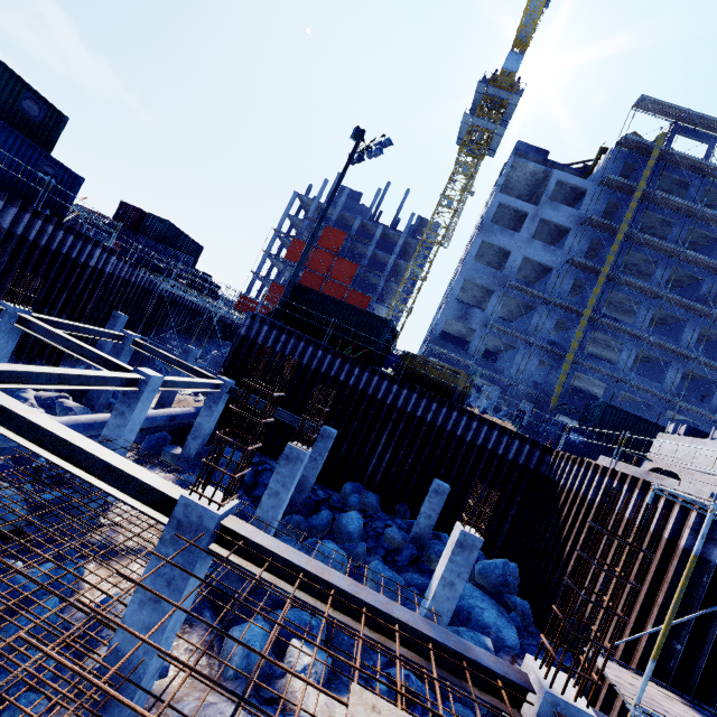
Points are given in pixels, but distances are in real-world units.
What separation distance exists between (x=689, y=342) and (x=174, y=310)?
44536 millimetres

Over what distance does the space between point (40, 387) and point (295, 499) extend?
31.5 feet

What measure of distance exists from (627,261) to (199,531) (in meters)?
42.5

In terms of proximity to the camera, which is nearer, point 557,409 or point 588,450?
point 588,450

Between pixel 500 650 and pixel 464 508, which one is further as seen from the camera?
pixel 464 508

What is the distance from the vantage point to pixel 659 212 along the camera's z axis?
32.1 metres

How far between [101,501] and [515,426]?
2994cm

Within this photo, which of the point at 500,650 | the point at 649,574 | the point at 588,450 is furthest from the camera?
the point at 588,450

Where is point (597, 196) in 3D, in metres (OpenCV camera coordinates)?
(21.85, -14.79, 32.75)

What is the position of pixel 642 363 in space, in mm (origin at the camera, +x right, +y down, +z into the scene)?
(27900, 495, 35219)

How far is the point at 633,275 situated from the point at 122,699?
4593cm

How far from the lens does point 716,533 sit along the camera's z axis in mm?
8133

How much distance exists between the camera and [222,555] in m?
4.76

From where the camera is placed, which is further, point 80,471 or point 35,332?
point 35,332

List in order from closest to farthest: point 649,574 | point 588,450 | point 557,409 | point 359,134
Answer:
point 649,574
point 359,134
point 588,450
point 557,409

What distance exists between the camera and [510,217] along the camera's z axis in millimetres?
36031

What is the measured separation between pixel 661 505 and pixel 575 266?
1098 inches

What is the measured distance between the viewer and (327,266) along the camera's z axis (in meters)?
57.3

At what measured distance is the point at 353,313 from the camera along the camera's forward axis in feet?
61.8

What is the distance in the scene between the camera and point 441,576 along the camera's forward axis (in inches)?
356

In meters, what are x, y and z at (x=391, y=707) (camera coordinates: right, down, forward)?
(0.29, 3.03, 3.12)

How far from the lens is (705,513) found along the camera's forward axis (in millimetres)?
8031

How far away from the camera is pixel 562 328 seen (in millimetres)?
35750
